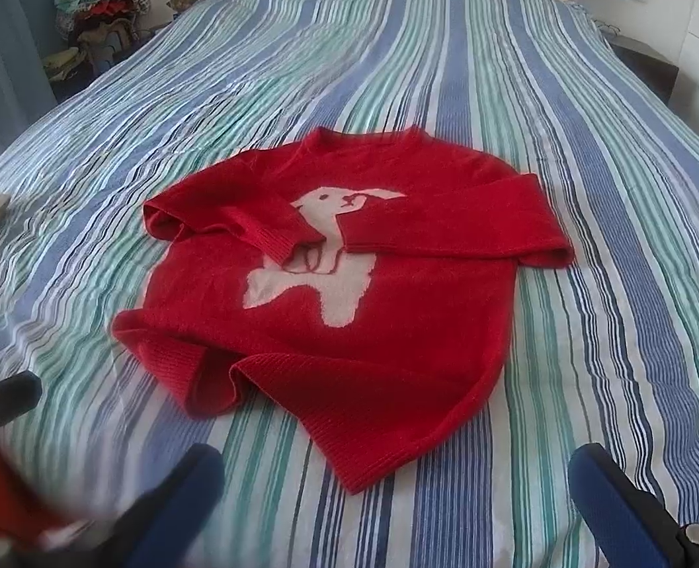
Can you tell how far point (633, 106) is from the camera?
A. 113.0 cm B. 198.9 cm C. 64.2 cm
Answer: C.
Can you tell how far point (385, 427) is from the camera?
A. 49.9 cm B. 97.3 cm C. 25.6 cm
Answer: C.
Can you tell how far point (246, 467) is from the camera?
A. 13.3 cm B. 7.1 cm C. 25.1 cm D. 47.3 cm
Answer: C.
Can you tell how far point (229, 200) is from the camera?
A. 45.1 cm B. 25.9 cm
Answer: A.
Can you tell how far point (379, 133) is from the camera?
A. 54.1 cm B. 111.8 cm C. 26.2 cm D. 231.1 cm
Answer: A.
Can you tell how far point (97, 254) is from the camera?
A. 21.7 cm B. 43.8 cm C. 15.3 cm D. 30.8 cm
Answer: B.
